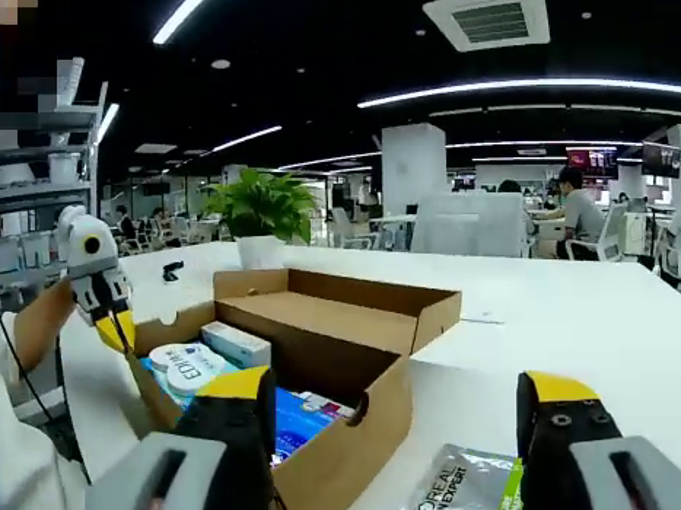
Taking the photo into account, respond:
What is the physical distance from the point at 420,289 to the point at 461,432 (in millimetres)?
198

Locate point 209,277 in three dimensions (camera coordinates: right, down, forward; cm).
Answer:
(-43.5, 7.8, 94.8)

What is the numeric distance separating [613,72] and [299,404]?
14.004 ft

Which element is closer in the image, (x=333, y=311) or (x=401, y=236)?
(x=333, y=311)

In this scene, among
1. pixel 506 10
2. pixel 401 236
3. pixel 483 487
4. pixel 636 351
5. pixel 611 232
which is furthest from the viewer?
pixel 401 236

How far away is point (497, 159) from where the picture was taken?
14.733 feet

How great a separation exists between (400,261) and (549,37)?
2.622 m

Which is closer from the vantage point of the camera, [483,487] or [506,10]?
[483,487]

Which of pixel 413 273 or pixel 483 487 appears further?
pixel 413 273

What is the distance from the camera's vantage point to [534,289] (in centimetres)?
61.1

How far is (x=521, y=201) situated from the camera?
1.024 metres

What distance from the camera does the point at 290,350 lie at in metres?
0.316

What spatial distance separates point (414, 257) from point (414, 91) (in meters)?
3.506

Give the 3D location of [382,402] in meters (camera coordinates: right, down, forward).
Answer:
(0.027, 0.105, 0.198)

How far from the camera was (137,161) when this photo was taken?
4744mm

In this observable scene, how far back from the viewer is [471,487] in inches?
6.44

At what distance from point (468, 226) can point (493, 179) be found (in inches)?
160.86

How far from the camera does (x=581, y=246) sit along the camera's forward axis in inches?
72.59

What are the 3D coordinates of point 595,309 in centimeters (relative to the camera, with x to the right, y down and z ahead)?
(47.6, 11.5, 42.8)

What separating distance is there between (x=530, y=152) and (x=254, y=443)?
18.378 ft

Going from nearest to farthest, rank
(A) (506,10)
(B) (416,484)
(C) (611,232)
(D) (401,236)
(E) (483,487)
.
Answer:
1. (E) (483,487)
2. (B) (416,484)
3. (A) (506,10)
4. (C) (611,232)
5. (D) (401,236)

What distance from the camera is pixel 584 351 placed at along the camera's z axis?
1.013 feet

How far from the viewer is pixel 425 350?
41.0 cm
